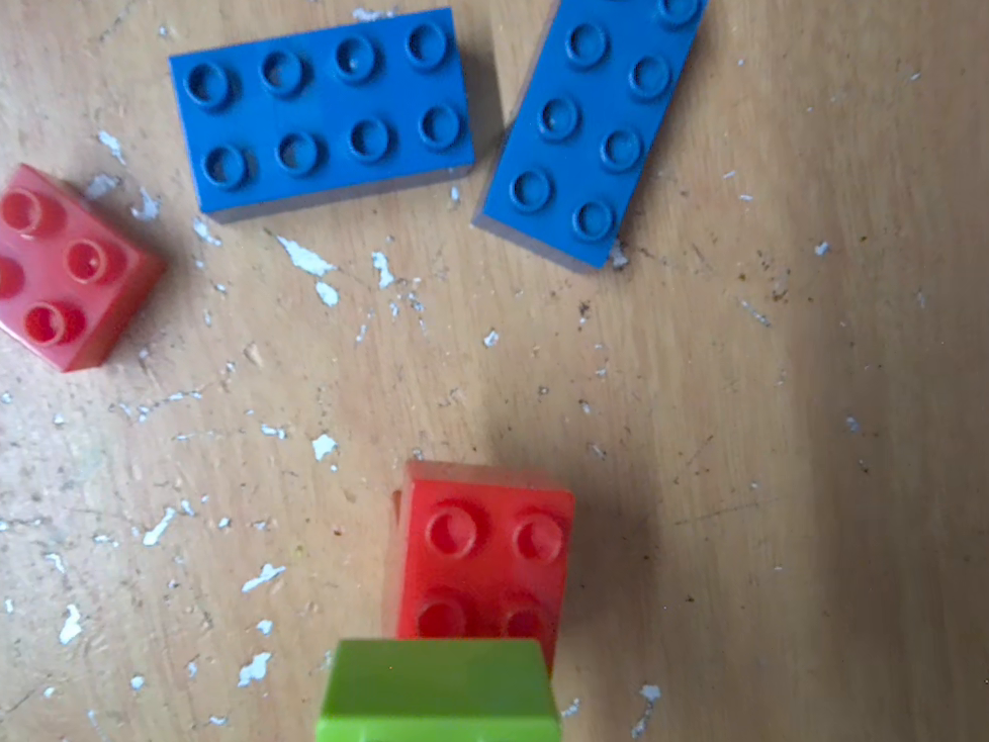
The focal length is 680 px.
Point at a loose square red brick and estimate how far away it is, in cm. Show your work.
Location: (52, 269)
Endpoints: (12, 336), (97, 214)
Size in the image = √((97 − 12)² + (336 − 214)²) = 149 px
True size ≈ 3.1 cm
Distance from the camera = focal length × true size / size in the image = 680 × 3.1 / 149 = 14.1 cm
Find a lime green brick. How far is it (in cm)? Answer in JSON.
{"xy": [435, 706], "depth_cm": 8.4}
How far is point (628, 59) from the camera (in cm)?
15.4
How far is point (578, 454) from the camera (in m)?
0.186
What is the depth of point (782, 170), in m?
0.180
